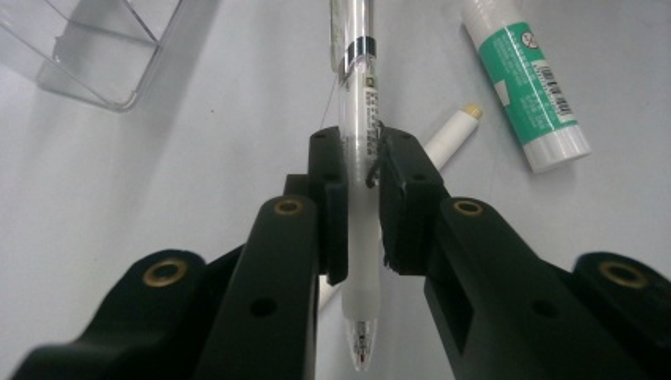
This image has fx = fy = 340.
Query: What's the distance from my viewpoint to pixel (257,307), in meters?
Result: Around 0.056 meters.
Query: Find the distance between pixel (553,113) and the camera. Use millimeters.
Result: Depth: 155 millimeters.
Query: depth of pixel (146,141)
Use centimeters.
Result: Roughly 18.0 centimeters.
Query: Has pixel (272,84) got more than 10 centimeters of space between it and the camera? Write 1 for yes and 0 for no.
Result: 1
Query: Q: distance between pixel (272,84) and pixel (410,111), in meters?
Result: That's roughly 0.076 meters.
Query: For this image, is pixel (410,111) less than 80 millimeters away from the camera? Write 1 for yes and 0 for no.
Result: 0
